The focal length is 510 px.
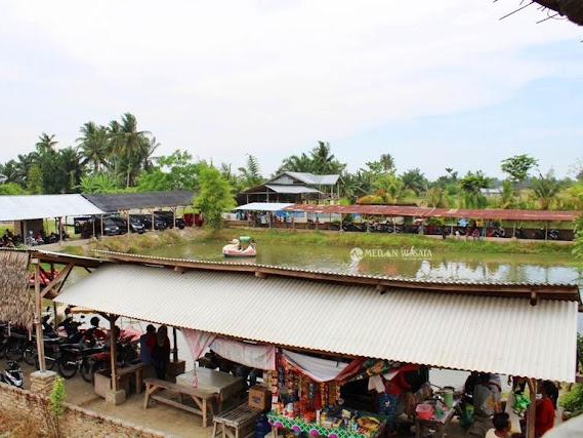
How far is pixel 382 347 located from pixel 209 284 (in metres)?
3.20

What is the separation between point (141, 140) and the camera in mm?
52405

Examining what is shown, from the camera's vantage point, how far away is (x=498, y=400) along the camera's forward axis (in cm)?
736

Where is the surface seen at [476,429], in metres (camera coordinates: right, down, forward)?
(2.58, 2.92, 7.19)

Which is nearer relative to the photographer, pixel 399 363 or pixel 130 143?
pixel 399 363

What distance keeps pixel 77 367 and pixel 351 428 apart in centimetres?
598

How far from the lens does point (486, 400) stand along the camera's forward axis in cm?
731

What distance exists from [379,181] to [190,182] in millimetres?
18081

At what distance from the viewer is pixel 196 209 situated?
123ft

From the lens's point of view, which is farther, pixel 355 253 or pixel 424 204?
pixel 424 204

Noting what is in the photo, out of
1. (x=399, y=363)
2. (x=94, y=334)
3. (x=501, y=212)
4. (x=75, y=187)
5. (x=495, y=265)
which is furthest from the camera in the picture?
(x=75, y=187)

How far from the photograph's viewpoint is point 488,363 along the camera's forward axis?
5.37m

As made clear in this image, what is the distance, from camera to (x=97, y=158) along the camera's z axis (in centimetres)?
5302

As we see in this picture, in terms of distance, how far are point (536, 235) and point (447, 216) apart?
4842 millimetres

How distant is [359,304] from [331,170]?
155 ft

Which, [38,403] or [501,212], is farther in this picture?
[501,212]

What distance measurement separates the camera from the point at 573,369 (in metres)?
4.98

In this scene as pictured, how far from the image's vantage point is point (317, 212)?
34450 mm

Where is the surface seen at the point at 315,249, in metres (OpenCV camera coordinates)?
(1.44, 1.88, 31.46)

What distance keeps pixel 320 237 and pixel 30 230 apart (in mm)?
17024

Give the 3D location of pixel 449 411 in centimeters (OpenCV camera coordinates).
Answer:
(212, 259, 692)

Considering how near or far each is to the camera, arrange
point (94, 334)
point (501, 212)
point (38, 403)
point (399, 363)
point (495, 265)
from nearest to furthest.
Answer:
point (399, 363), point (38, 403), point (94, 334), point (495, 265), point (501, 212)

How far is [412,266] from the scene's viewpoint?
26.1 m
